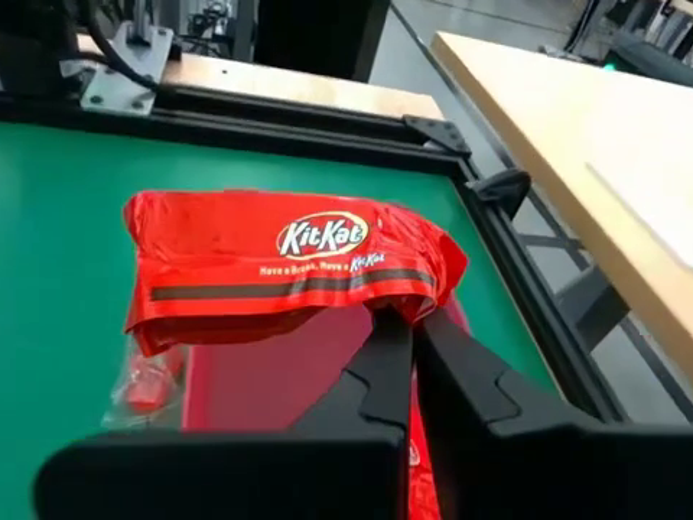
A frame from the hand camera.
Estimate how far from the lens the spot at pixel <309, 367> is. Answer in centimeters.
Its depth is about 26.4 cm.
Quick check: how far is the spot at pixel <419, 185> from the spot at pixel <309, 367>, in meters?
Around 0.237 m.
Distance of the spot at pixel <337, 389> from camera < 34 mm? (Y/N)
N
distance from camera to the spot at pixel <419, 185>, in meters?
Around 0.441 m.
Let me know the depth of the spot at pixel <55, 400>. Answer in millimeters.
About 222 mm from the camera.
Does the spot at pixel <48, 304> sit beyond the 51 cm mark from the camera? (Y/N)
N
